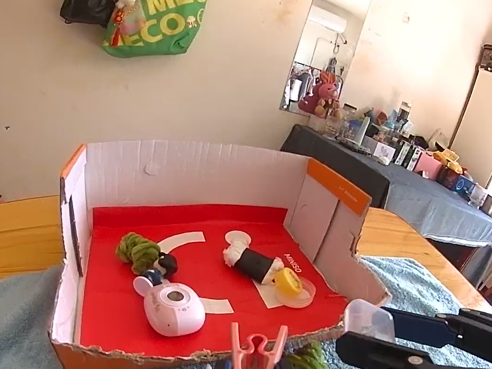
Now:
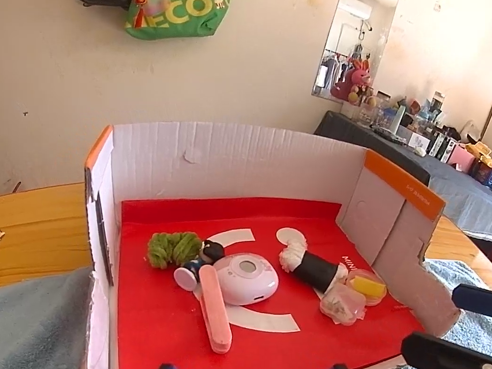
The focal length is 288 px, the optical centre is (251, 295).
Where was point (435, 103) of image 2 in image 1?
[402, 112]
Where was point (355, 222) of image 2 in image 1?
[299, 224]
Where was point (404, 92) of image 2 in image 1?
[371, 104]
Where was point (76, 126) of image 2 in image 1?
[54, 141]
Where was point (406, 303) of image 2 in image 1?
[341, 292]
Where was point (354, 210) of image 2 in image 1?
[299, 214]
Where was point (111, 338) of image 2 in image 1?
[76, 319]
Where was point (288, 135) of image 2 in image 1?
[234, 149]
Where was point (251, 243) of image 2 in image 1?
[202, 243]
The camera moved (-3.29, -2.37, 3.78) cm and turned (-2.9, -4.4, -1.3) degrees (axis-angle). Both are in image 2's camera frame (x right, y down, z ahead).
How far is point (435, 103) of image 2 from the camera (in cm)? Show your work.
In image 1: (402, 112)
Lens distortion: too large to triangulate
Estimated depth ≈ 98.2 cm
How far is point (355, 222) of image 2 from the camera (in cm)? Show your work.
In image 1: (299, 224)
Lens distortion: too large to triangulate
Estimated depth ≈ 33.0 cm
